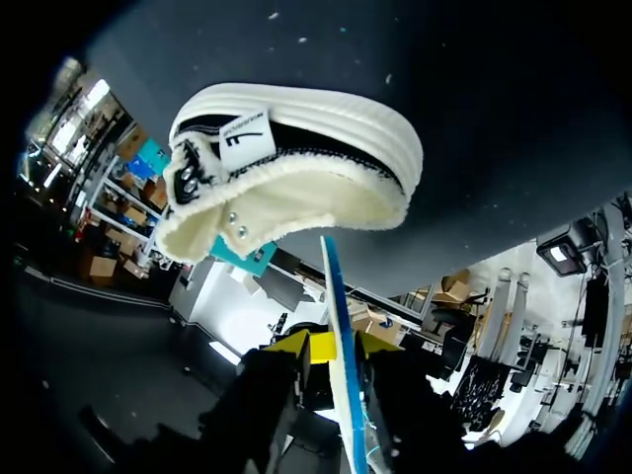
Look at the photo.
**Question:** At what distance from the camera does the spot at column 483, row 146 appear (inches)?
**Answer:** Close to 3.1 inches.

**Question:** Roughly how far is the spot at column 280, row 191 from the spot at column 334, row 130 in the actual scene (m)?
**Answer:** approx 0.085 meters

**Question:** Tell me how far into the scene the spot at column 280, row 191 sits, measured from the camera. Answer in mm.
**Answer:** Somewhere near 163 millimeters.

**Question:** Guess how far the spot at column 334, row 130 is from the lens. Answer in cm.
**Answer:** Close to 9.1 centimeters.

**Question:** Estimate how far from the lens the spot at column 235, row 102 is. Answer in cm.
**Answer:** Roughly 10.5 centimeters from the viewpoint.

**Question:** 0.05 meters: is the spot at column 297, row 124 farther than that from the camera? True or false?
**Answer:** True.

